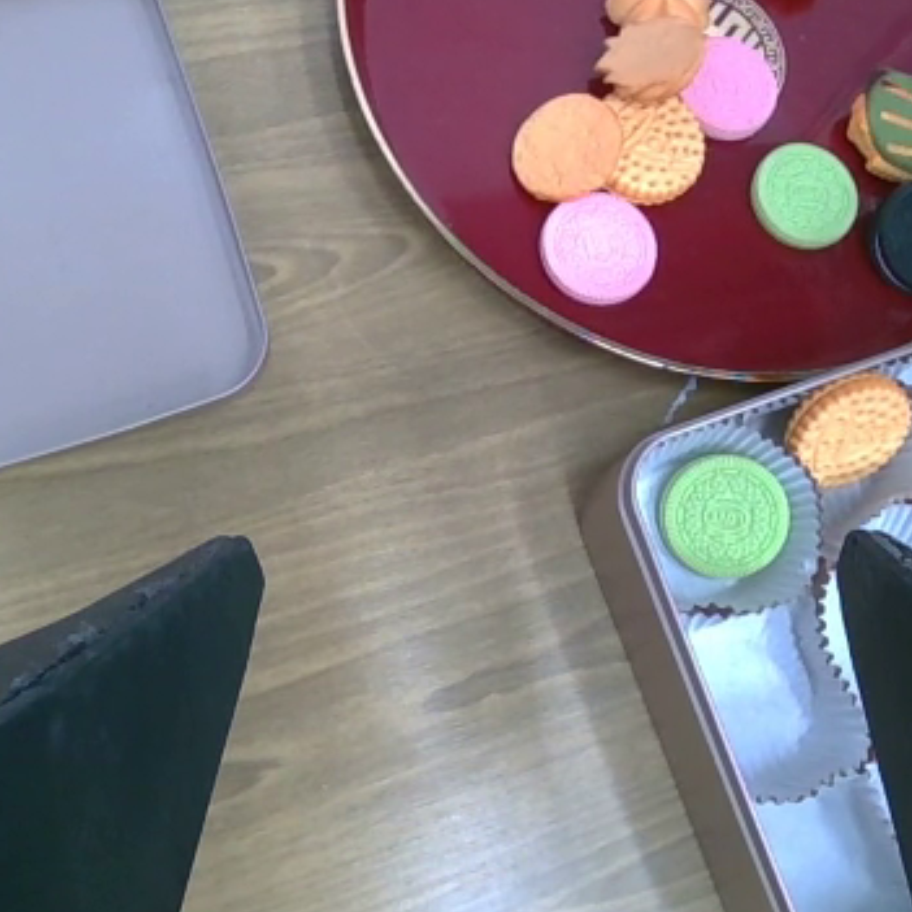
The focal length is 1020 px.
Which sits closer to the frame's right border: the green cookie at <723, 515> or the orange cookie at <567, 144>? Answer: The green cookie
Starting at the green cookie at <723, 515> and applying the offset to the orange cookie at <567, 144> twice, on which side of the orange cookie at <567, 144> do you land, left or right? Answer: Left
